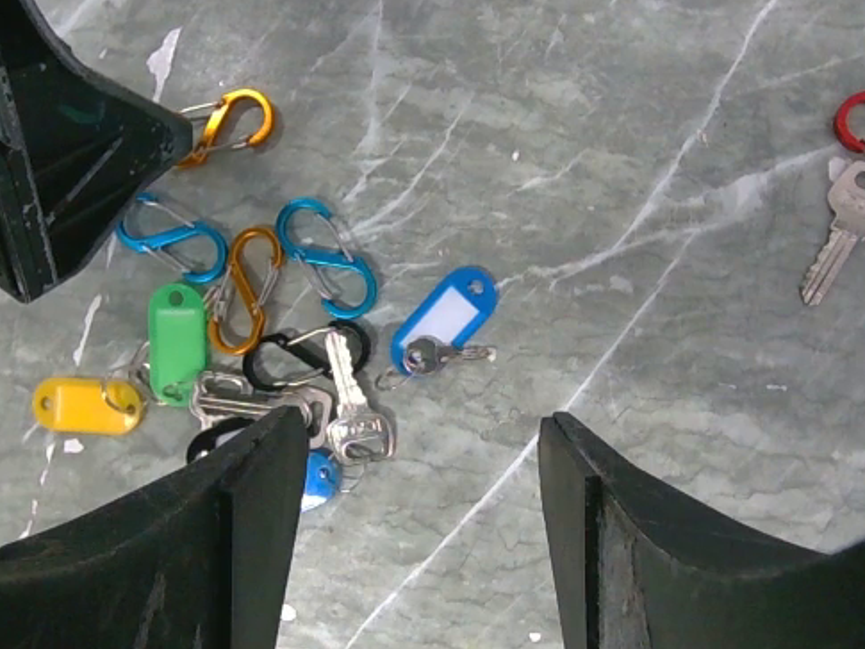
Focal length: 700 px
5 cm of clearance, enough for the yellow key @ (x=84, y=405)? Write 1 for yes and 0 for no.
1
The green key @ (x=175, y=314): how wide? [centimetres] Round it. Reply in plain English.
A grasp on the green key @ (x=175, y=314) requires a jaw opening of about 2 cm.
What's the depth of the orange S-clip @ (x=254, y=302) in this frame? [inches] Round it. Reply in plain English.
The distance between the lens and the orange S-clip @ (x=254, y=302) is 11 in.
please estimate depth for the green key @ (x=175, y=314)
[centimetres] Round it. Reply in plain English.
From the viewpoint of this photo, the green key @ (x=175, y=314) is 28 cm away.
